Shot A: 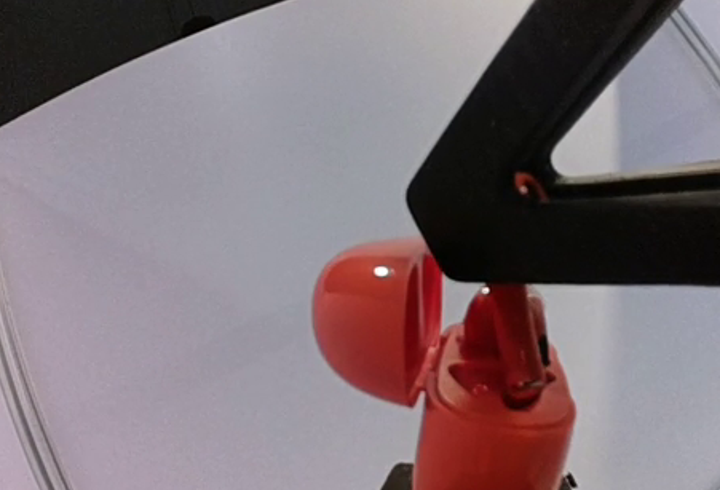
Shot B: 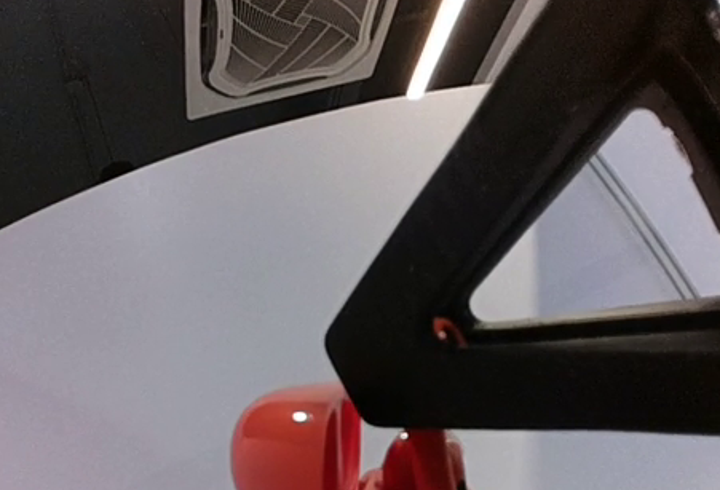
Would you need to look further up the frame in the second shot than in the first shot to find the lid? No.
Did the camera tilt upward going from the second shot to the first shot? No.
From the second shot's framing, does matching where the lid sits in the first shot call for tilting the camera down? Yes.
